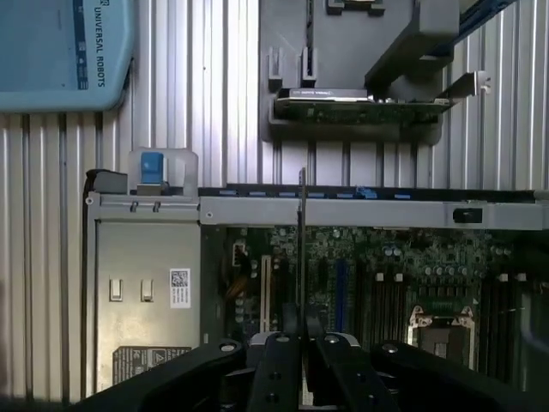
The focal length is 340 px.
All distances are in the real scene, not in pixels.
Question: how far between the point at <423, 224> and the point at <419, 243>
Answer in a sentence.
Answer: A straight line from the point at <423, 224> to the point at <419, 243> would be 16.7 cm long.

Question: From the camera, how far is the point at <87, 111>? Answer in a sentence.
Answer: The point at <87, 111> is at a depth of 34.7 cm.

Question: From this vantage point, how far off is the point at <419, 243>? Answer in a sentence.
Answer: From the lens, the point at <419, 243> is about 36.8 cm away.

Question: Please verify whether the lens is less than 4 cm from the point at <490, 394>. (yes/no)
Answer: no

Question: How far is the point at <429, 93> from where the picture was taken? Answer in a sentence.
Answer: From where the picture was taken, the point at <429, 93> is about 38.1 cm away.

